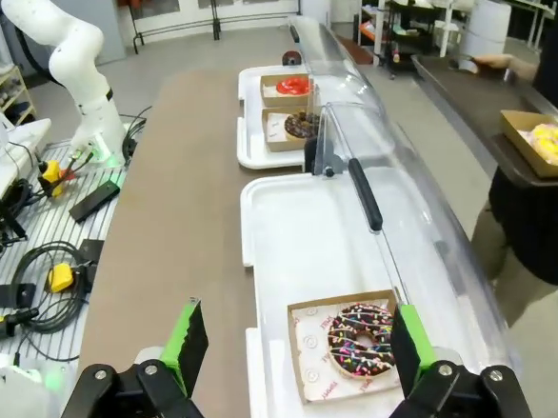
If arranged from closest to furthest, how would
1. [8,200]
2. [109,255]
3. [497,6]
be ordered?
[109,255]
[8,200]
[497,6]

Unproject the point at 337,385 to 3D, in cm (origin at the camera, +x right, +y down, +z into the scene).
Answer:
(7.0, 21.0, 37.2)

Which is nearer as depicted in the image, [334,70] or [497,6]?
[334,70]

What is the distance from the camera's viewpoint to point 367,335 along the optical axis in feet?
1.264

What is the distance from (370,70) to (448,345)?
298.8cm

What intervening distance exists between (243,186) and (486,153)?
208.9 cm

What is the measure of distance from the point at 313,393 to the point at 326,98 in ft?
1.392

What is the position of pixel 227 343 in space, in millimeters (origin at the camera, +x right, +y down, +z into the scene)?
(-68, 175, 426)

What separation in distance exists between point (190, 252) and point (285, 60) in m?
0.650

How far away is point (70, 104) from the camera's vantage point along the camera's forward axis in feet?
10.043

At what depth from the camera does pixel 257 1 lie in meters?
3.718

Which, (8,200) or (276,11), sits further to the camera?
(276,11)

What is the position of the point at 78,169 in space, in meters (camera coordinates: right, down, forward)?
(-0.582, -0.115, 0.884)

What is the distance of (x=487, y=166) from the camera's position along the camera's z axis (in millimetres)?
1970

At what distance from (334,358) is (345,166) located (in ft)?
1.084

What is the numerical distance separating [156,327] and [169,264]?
109 mm

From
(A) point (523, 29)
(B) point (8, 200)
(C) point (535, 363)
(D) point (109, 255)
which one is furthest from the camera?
(A) point (523, 29)

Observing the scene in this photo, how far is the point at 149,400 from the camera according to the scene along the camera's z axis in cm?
9.3

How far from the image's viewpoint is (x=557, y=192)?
19.67 inches

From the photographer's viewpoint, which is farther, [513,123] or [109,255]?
[109,255]

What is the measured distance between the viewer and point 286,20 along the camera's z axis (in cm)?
388.7

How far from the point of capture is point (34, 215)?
817 millimetres

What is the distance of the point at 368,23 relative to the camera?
3002mm
